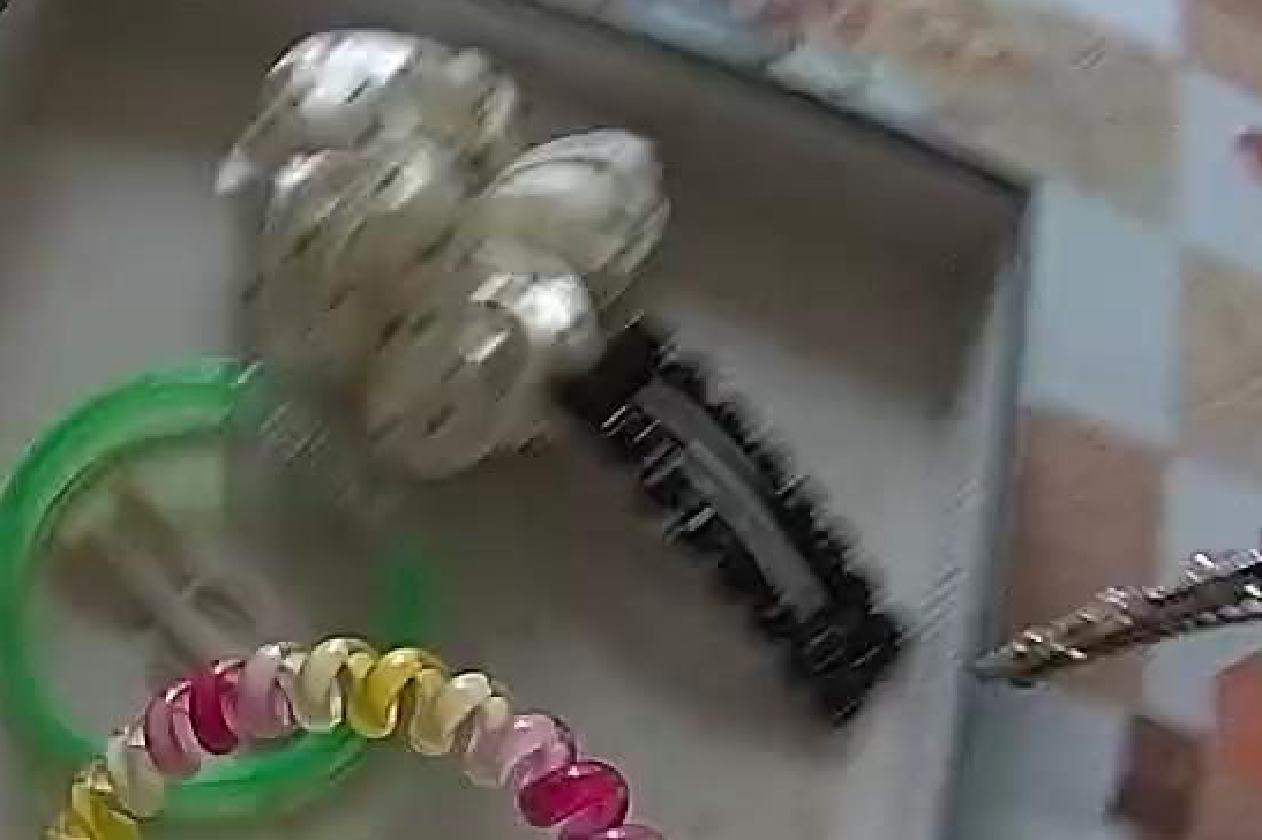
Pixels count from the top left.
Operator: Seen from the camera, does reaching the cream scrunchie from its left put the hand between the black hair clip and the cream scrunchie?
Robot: No.
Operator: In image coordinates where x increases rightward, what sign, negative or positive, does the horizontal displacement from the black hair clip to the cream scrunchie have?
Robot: Negative.
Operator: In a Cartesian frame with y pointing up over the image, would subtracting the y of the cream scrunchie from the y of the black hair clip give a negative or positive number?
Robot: Negative.
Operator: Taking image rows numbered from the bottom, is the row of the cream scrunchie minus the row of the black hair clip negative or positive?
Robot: Positive.
